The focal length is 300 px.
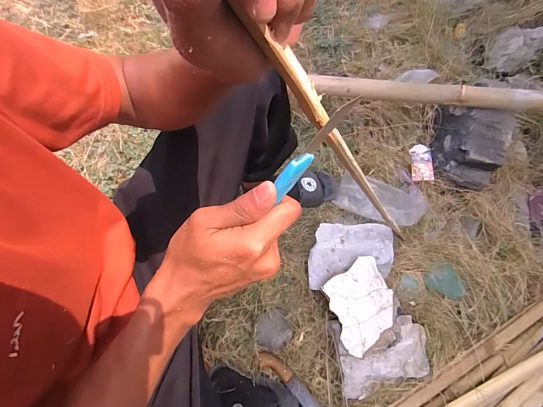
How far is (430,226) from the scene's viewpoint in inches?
30.02

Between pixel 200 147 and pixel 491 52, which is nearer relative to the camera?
pixel 200 147

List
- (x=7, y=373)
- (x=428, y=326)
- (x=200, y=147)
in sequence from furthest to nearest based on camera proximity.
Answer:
(x=428, y=326) > (x=200, y=147) > (x=7, y=373)

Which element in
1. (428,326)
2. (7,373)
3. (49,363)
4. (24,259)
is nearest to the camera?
(7,373)

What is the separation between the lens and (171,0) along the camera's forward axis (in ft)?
0.273

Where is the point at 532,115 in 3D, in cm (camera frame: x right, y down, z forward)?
(73.4, -24.8, 82.9)

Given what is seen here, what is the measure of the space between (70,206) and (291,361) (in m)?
0.612

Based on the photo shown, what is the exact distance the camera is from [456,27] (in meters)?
0.919

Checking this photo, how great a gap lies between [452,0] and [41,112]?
45.99 inches

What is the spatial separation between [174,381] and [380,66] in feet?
2.981

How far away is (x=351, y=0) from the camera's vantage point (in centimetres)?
96.1

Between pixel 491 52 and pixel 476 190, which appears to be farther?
pixel 491 52

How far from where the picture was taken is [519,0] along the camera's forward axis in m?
0.949

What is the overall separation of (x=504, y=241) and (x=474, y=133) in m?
0.274

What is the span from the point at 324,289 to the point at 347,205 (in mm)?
264

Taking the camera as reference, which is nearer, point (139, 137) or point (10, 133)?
point (10, 133)

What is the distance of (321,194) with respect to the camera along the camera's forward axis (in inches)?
31.56

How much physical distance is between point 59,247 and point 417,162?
31.85 inches

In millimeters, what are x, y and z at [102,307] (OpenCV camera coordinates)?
(-201, 124, 351)

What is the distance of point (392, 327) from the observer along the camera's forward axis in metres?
0.601

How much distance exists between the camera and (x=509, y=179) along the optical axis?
2.568 ft

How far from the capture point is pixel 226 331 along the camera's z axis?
69.9 centimetres

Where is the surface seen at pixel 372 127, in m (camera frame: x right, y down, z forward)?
(0.290, -0.217, 0.845)
